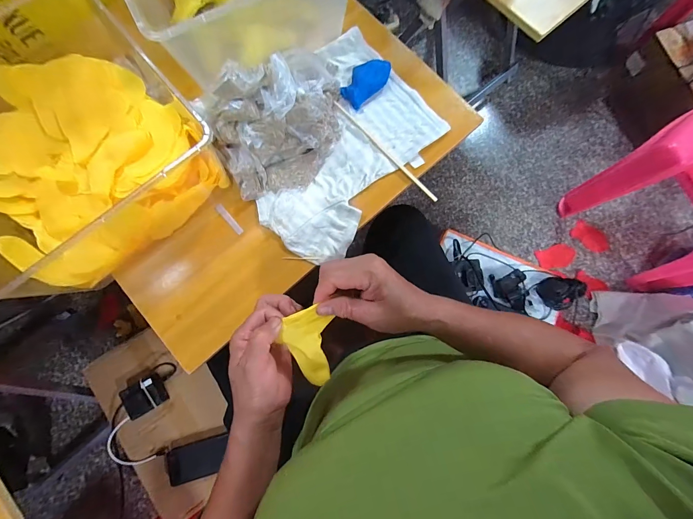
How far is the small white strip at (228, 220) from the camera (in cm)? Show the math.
Endpoints: (216, 204), (242, 233)
Real span ≈ 5.9 cm
Span in pixels = √((242 − 216)² + (233 − 204)²) = 39 px
Focal length ≈ 310 px
Distance = focal length × real span ÷ span in pixels = 310 × 5.9 ÷ 39 = 46.9 cm
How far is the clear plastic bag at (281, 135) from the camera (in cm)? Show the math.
Endpoints: (275, 53), (274, 192)
Real span ≈ 19.8 cm
Span in pixels = √((275 − 274)² + (192 − 53)²) = 139 px
Distance = focal length × real span ÷ span in pixels = 310 × 19.8 ÷ 139 = 44.2 cm
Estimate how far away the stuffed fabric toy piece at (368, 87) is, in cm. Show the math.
Endpoints: (345, 100), (386, 60)
Real span ≈ 9.1 cm
Span in pixels = √((386 − 345)² + (100 − 60)²) = 57 px
Distance = focal length × real span ÷ span in pixels = 310 × 9.1 ÷ 57 = 49.5 cm
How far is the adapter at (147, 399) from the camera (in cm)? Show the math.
Endpoints: (121, 405), (164, 380)
Real span ≈ 11.3 cm
Span in pixels = √((164 − 121)² + (405 − 380)²) = 50 px
Distance = focal length × real span ÷ span in pixels = 310 × 11.3 ÷ 50 = 70.1 cm
